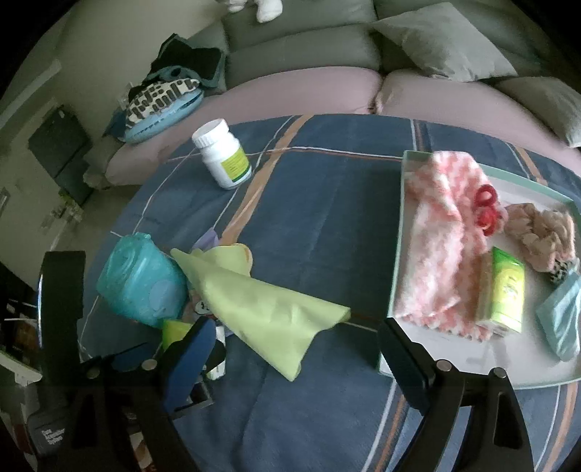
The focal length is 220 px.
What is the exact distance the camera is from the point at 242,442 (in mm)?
130

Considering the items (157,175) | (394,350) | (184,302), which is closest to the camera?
(394,350)

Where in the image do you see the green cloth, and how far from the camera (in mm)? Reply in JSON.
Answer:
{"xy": [264, 309], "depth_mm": 157}

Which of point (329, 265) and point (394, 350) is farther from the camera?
point (329, 265)

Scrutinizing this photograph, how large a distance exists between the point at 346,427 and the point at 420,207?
0.633 ft

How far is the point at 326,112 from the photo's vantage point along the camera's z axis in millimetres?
399

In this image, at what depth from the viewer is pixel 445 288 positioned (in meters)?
0.141

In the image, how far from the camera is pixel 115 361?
0.129 m

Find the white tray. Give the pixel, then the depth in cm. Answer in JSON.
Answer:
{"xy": [403, 217], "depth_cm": 18.0}

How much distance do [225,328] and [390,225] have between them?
7.19 inches

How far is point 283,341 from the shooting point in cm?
15.9

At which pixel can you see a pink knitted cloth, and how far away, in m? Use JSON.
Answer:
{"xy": [442, 236], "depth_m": 0.144}

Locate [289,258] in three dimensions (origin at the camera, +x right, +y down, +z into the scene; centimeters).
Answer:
(-0.4, 0.2, 21.3)

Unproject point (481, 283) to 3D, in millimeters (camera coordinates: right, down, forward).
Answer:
(149, 21, 130)

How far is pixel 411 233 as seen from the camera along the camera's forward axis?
0.562ft

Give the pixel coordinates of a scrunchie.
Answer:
(541,236)

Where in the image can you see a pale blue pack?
(562, 316)

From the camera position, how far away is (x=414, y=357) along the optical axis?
7.1 cm

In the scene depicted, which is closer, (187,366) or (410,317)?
(187,366)

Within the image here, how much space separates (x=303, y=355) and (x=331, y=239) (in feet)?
0.360

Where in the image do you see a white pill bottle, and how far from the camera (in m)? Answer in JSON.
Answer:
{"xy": [221, 155], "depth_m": 0.260}

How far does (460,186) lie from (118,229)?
0.559 metres

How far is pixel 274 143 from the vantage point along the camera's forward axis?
333 mm
